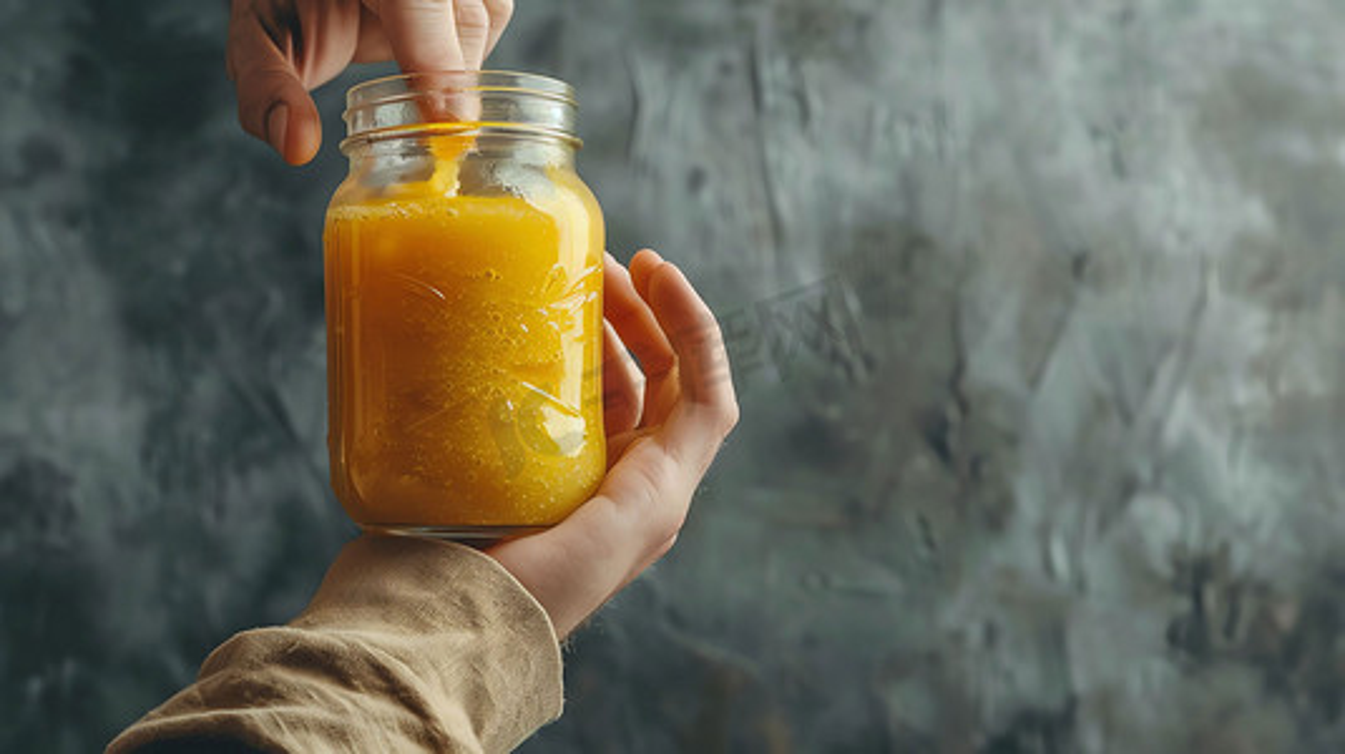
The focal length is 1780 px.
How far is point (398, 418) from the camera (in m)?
0.497
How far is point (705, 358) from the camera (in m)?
0.550
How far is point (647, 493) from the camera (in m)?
0.526
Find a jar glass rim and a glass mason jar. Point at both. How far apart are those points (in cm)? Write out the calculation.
Jar glass rim: at (461, 104), depth ≈ 50.9 cm
Glass mason jar: at (466, 307), depth ≈ 49.3 cm
Difference in the image plane ≈ 5.9 cm
Depth difference = 50.9 - 49.3 = 1.6 cm
Total distance = √(difference in the image plane² + depth difference²) = √(5.9² + 1.6²) = 6.1 cm
